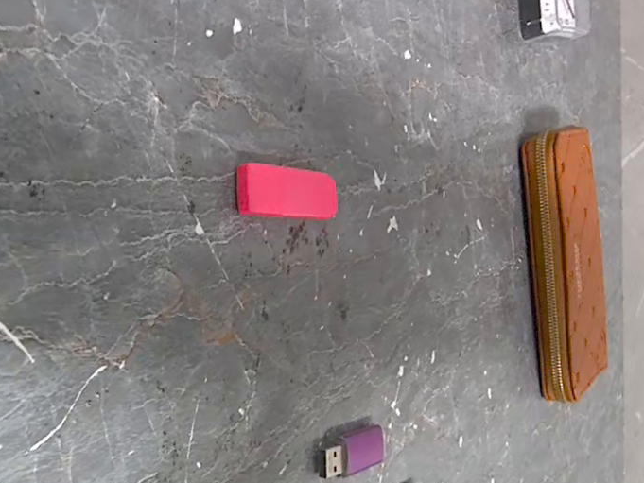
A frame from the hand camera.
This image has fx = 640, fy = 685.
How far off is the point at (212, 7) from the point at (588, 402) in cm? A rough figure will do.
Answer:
53 cm.
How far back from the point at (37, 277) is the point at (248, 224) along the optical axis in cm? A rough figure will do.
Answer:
7 cm.
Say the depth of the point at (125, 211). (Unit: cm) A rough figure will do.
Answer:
20 cm.
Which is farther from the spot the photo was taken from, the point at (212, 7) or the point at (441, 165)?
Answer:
The point at (441, 165).
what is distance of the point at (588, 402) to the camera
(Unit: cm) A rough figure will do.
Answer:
62 cm.
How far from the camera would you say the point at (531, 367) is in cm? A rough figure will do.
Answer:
50 cm.
